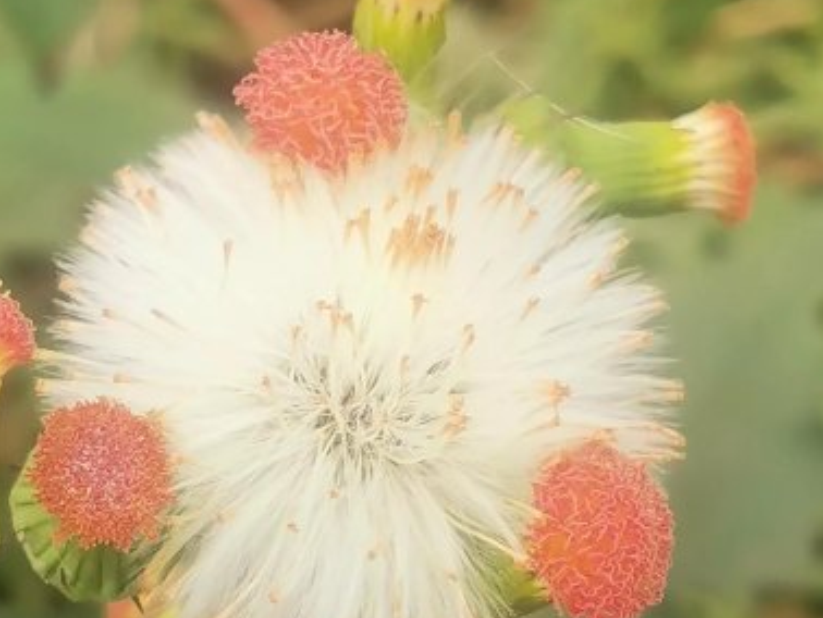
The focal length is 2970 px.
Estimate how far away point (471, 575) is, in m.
0.13
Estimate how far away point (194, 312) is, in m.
0.13
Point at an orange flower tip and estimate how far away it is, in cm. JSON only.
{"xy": [599, 536], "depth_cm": 12.2}
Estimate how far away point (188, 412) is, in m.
0.13
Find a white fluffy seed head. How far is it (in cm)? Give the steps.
Position in the image: (358, 384)
Opposite edges: (51, 401), (654, 362)
Size in pixels = √((654 − 51)² + (401 − 362)²) = 604 px
True size ≈ 2.7 cm
Distance = focal length × true size ÷ size in pixels = 2970 × 2.7 ÷ 604 = 13.3 cm
